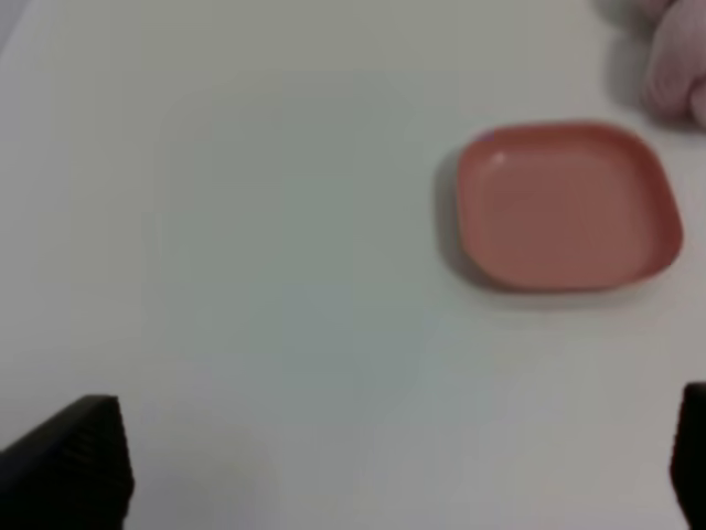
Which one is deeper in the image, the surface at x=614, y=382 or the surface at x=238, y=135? The surface at x=238, y=135 sits farther back.
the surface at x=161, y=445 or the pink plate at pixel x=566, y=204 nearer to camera Should be the surface at x=161, y=445.
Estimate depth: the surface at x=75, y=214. Roughly 18.7 in from the viewpoint.
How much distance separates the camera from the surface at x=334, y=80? 21.7 in, roughly.
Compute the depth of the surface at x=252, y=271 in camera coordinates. Estimated at 17.2 in.
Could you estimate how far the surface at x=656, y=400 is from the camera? Around 14.5 in.
